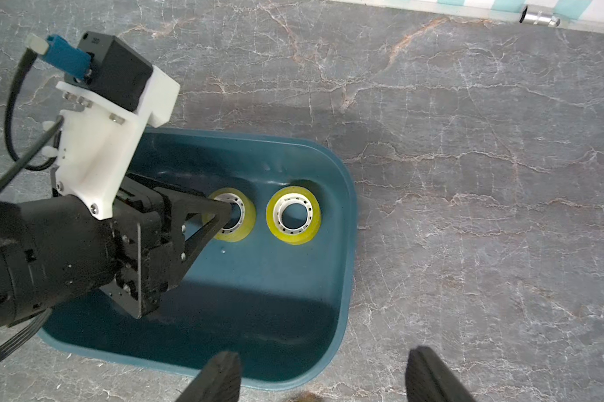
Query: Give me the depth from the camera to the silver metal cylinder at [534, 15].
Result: around 0.308 meters
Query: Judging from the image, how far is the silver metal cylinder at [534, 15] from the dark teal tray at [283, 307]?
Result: around 0.377 meters
